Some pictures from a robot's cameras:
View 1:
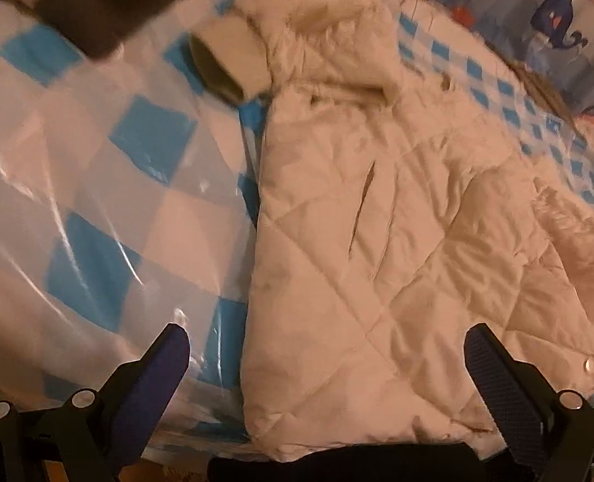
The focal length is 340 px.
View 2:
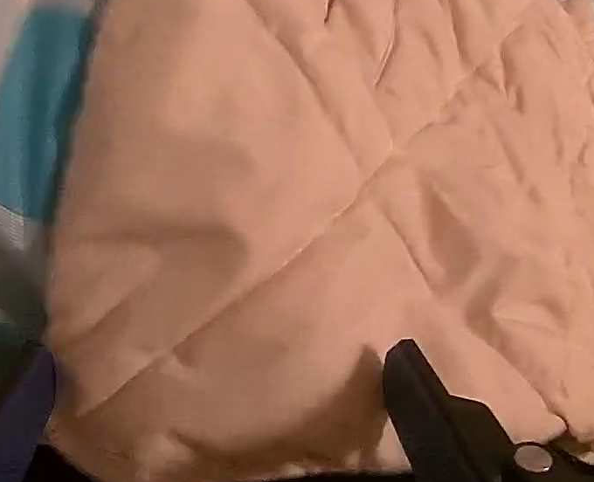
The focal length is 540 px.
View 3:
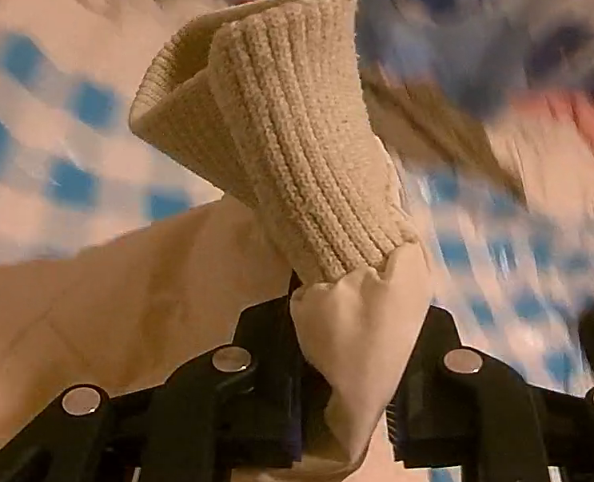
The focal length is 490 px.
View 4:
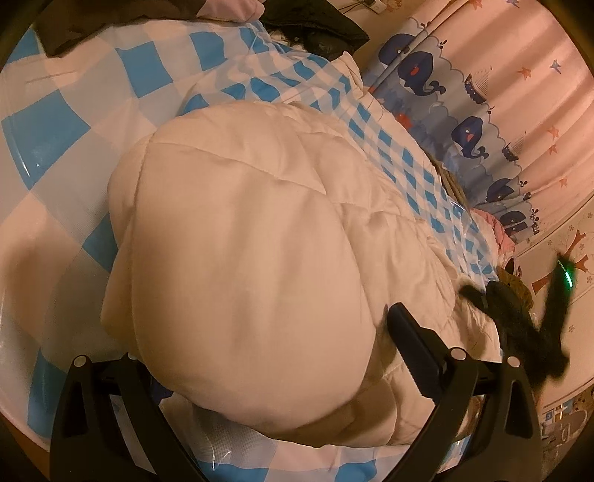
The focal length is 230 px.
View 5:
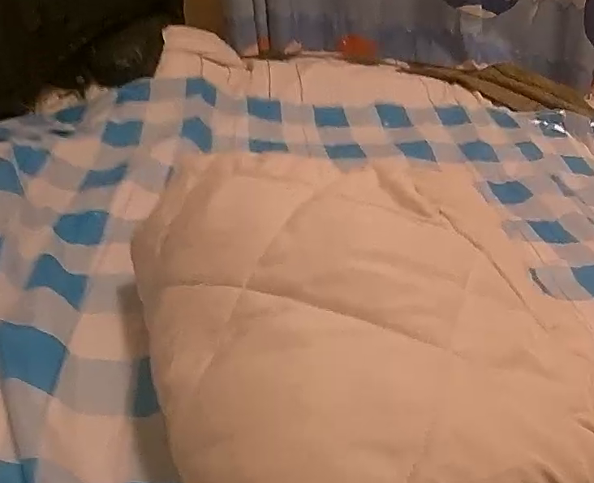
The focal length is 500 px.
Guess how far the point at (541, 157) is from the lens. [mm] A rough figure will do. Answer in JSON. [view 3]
{"result_mm": 1045}

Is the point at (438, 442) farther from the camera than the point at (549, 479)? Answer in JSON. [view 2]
{"result": true}

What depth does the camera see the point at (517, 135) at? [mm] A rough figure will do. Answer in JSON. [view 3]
{"result_mm": 1086}

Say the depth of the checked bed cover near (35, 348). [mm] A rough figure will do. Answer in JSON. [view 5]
{"result_mm": 306}

